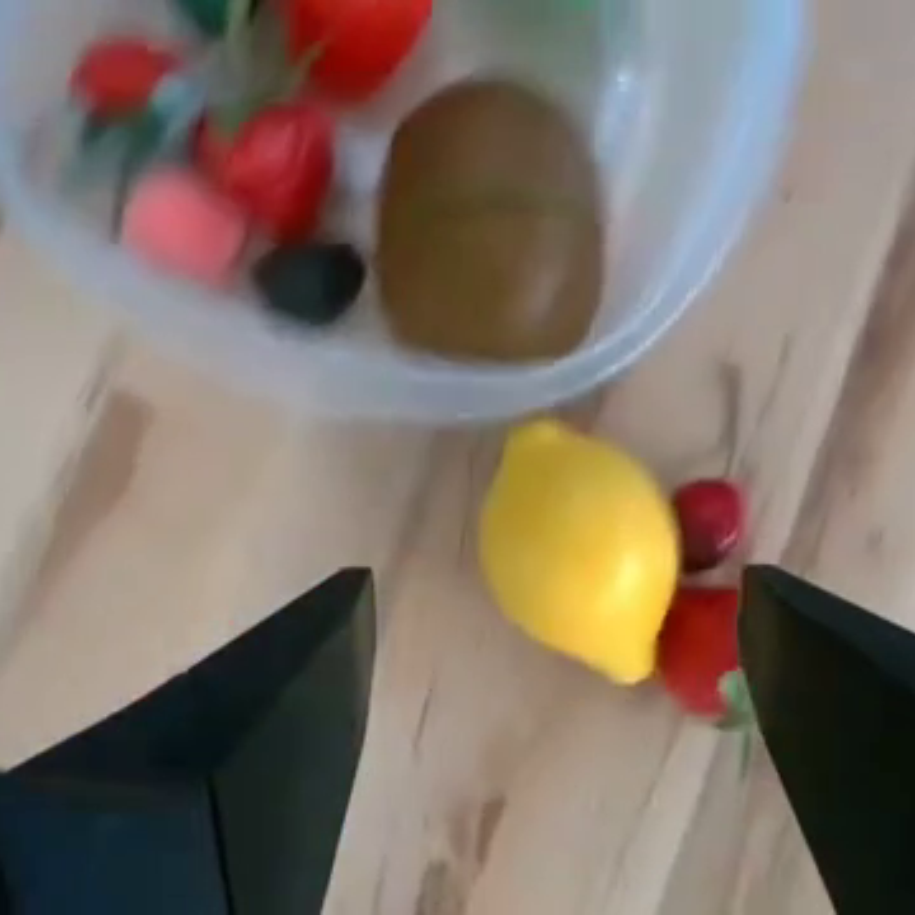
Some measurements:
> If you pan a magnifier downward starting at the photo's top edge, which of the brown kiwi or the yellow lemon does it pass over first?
the brown kiwi
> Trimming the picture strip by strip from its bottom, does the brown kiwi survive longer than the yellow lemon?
yes
